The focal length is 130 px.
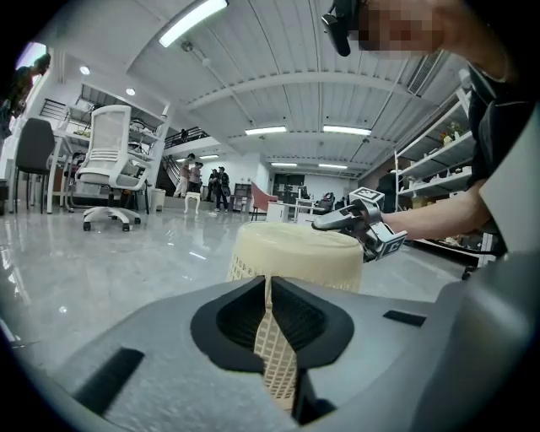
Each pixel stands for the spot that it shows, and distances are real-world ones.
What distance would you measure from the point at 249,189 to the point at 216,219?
3.236m

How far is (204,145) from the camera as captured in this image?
4.575 metres

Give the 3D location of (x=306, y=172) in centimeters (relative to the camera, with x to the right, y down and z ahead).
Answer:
(168.0, -188.0, 550.9)

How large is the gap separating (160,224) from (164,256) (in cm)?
83.4

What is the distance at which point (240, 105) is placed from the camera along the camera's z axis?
259.9cm

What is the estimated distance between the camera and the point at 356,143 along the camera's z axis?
3451mm

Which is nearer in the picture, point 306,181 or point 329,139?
point 329,139

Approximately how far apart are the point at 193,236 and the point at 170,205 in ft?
9.316

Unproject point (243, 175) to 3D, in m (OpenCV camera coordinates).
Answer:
(-1.082, -1.608, 5.086)

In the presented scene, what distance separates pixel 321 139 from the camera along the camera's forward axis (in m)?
3.636

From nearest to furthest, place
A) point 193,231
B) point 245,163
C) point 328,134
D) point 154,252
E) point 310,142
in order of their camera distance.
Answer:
point 154,252 → point 193,231 → point 328,134 → point 310,142 → point 245,163

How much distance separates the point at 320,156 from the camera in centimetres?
496.4

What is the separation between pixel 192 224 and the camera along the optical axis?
1.361m

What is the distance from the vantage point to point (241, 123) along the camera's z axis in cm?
343.7

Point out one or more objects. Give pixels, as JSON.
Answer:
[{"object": "white office chair", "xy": [110, 164]}, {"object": "lattice", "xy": [296, 253]}]

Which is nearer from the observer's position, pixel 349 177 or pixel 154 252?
pixel 154 252

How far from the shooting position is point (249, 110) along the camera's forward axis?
9.240 ft

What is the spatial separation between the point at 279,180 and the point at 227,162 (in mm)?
2442
